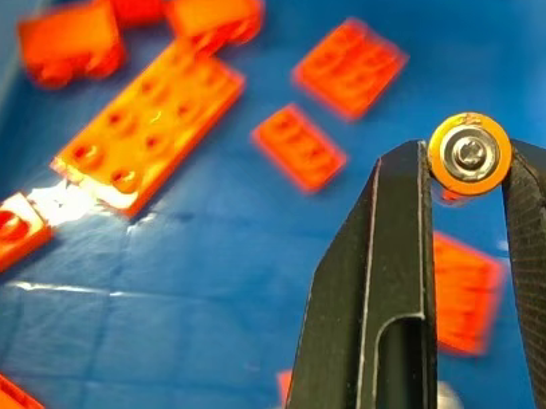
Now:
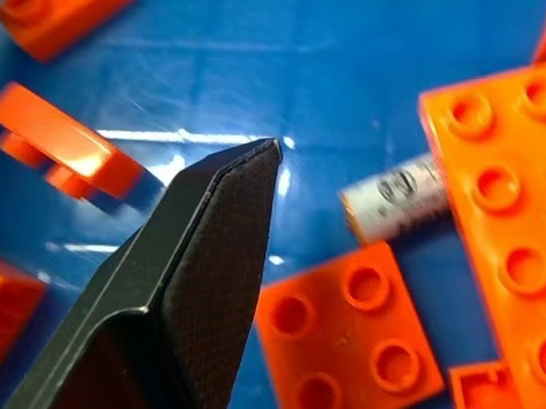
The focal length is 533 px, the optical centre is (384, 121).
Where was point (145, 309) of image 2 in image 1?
on the gripper
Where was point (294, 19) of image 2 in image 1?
[192, 267]
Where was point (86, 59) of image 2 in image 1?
[2, 300]
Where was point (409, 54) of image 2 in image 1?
[282, 304]
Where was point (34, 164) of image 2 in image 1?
out of view
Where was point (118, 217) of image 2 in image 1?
out of view
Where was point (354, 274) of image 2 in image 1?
out of view
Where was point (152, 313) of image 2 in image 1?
on the gripper
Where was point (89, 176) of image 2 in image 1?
out of view
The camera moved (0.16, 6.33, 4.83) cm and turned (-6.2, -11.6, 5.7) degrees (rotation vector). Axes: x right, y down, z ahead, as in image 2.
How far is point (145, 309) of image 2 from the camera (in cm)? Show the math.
Same point in image 1: it moves with the camera, so can't triangulate
Depth by eye ≈ 5.7 cm
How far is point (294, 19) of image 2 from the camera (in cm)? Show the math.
Same point in image 1: (192, 267)
Lens distortion: small
With the camera's turn undone = (192, 267) rotated by (6.2, 11.6, -5.7) degrees = (321, 213)
Disparity in y = 213 - 19 = 194 px
Pixels from centre = 213 - 121 = 92 px
Depth = (focal length × move down - pixels from centre × move ahead) / disparity = (533 × 6.33 - 92 × 4.83) / 194 = (3373.89 - 444.36) / 194 = 2929.53 / 194 = 15.1 cm
